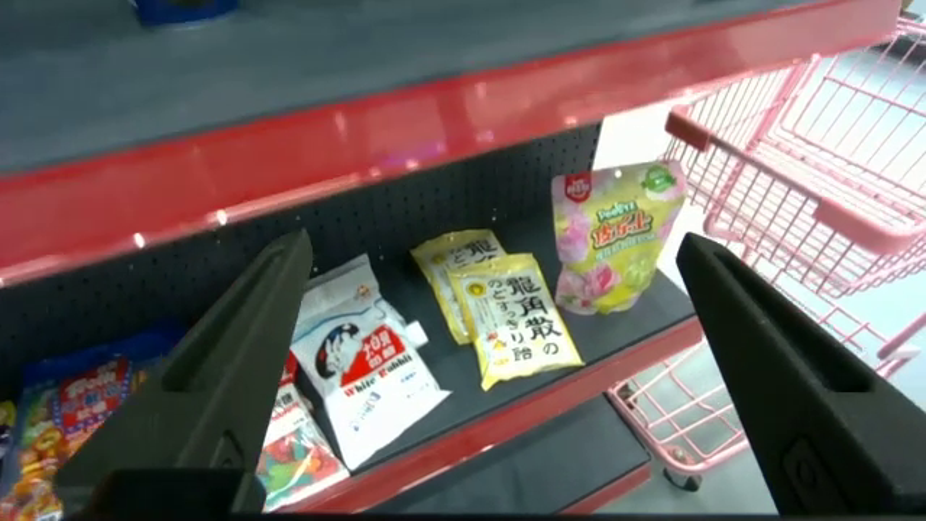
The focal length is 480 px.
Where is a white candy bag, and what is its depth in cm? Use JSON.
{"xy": [355, 340], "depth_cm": 56.8}
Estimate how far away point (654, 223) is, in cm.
59.0
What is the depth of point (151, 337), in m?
0.60
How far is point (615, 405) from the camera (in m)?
0.98
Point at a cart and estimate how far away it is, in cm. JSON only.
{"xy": [799, 145], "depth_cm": 78.1}
